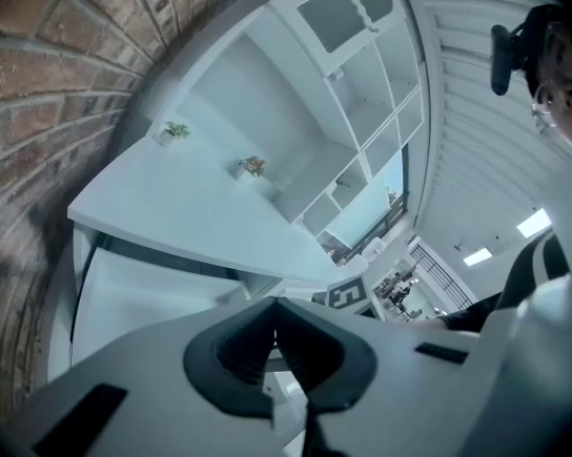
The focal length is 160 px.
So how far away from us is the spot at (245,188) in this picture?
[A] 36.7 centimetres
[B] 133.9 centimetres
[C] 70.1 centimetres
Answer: [C]
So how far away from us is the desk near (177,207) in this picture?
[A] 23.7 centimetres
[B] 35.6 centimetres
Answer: [A]
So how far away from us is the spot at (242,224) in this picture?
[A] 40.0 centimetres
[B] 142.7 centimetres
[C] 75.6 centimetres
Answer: [A]
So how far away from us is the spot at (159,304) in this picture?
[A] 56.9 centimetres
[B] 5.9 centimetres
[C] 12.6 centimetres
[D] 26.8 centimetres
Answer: [D]
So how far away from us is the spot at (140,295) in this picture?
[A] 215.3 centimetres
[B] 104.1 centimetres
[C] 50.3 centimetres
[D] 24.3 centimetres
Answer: [D]
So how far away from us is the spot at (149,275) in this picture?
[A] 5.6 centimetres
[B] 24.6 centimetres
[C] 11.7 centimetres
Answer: [B]
